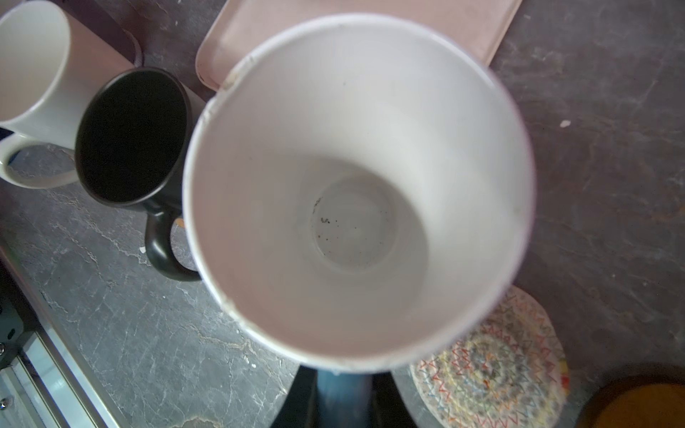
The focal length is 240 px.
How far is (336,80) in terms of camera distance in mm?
72

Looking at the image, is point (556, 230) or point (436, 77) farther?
point (556, 230)

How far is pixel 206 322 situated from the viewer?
0.222 metres

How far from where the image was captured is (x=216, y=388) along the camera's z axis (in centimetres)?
21.0

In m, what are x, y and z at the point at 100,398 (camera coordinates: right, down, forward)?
(-0.227, 0.170, 0.229)

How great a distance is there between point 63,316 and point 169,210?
0.237m

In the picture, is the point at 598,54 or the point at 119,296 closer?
the point at 598,54

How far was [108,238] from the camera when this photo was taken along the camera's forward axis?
10.14 inches

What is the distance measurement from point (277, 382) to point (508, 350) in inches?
7.10

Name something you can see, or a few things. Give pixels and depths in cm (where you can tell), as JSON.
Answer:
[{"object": "amber disc", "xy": [637, 407]}, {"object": "whitish woven coaster", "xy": [489, 370], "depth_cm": 17.1}]

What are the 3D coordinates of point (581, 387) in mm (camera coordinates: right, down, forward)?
(168, 116, 165)

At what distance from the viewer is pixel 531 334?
17.0 cm

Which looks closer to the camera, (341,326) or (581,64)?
(341,326)

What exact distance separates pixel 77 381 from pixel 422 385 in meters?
0.326

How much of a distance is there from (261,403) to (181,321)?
4.04 inches

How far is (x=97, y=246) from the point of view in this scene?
0.259 metres

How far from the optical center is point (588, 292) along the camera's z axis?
17.3 centimetres

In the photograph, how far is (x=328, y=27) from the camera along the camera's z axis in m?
0.061
